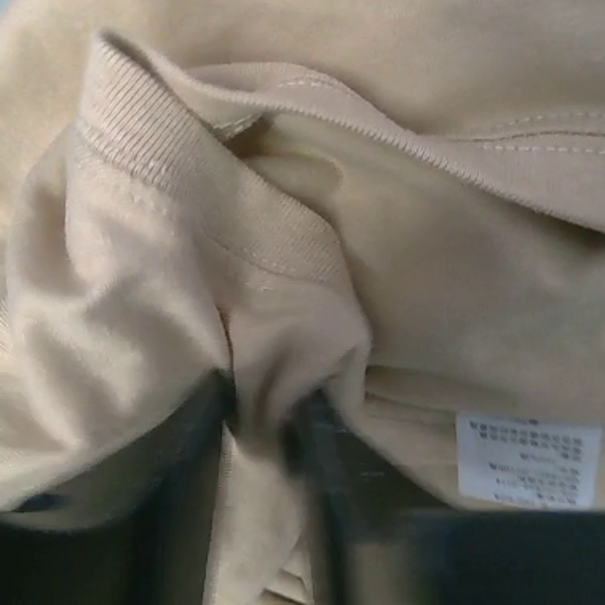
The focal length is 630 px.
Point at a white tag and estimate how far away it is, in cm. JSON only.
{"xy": [532, 463], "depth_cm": 14.1}
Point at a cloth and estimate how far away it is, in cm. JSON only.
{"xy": [465, 171], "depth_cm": 10.6}
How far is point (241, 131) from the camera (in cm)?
11.9
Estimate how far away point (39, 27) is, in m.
0.13
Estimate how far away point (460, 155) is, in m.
0.11
